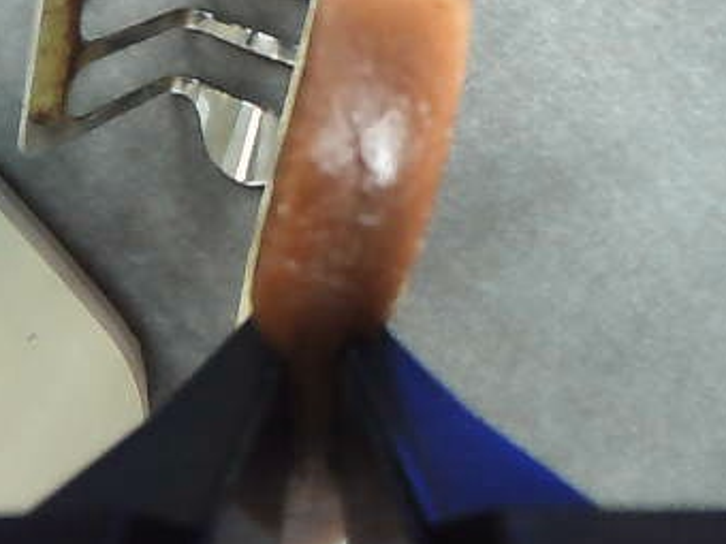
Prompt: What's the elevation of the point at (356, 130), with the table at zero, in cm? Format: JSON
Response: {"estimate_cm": 14.3}

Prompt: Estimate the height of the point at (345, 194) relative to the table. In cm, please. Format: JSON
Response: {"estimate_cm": 14.4}

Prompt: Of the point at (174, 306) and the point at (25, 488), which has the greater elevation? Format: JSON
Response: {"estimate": "point at (25, 488)"}

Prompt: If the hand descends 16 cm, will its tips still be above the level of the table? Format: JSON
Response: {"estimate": false}

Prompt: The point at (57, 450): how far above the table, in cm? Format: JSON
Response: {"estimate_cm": 6.4}

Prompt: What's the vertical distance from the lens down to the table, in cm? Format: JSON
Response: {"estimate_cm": 23.4}

